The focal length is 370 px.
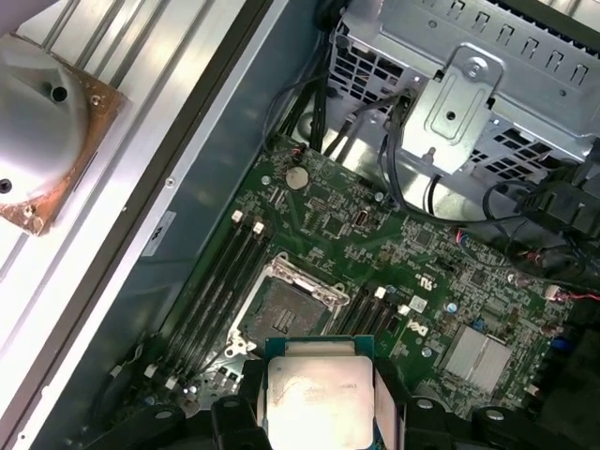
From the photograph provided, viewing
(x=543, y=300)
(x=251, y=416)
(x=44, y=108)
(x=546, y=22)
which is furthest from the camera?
(x=543, y=300)

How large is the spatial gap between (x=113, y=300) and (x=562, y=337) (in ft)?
1.14

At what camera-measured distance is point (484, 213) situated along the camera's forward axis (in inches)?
12.51

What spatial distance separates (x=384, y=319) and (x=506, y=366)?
0.377 ft

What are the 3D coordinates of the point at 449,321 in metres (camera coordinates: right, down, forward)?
(0.130, 0.079, 0.318)

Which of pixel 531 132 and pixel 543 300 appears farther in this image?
pixel 543 300

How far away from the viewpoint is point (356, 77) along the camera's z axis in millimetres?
306

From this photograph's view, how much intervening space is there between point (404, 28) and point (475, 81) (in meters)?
0.06

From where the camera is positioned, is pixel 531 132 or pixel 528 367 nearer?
pixel 531 132

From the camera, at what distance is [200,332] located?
0.32 m

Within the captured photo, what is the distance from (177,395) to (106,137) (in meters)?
0.25

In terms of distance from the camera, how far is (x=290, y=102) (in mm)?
347

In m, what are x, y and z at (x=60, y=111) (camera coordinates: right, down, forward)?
(-0.203, -0.101, 0.314)

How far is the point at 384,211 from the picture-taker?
1.077ft

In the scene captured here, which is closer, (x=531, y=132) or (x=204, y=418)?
(x=204, y=418)

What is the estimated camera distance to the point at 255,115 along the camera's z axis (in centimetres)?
27.1

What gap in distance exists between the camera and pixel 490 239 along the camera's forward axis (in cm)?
33.8

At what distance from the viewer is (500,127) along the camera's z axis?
0.27 meters

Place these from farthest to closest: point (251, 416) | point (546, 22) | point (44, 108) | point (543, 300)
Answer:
point (543, 300) → point (44, 108) → point (546, 22) → point (251, 416)

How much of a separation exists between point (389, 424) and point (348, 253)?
0.690 feet

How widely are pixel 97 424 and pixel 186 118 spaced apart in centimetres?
24.8

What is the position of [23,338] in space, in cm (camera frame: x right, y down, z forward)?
(-25.5, 10.2, 34.1)

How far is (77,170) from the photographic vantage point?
0.34 metres
